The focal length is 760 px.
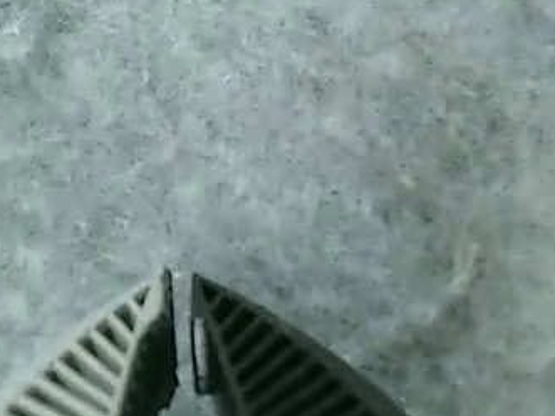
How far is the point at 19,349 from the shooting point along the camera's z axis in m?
0.160

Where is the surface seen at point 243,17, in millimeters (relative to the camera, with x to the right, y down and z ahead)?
(-8, -45, 178)

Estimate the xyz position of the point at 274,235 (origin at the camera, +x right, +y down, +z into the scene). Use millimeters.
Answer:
(-1, 6, 170)

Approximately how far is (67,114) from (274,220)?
0.171 feet

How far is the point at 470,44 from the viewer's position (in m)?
0.185

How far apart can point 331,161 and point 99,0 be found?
0.215 feet

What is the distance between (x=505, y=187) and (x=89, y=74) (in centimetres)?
9.9

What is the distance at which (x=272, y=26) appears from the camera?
179 mm

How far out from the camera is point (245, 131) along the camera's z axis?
6.82 inches

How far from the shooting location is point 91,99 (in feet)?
0.559

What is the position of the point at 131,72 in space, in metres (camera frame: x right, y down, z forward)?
(-0.033, -0.031, 0.172)

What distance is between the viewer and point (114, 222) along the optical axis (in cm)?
16.7

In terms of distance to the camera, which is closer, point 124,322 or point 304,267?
point 124,322

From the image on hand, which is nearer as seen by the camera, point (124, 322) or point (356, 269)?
point (124, 322)

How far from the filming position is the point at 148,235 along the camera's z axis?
6.57 inches

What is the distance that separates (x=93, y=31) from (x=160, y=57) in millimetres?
17

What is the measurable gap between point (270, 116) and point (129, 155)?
0.109ft

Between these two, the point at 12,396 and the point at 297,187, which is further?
the point at 297,187

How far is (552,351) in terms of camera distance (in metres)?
0.174

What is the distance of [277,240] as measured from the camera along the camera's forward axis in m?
0.170

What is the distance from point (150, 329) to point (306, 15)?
0.095m
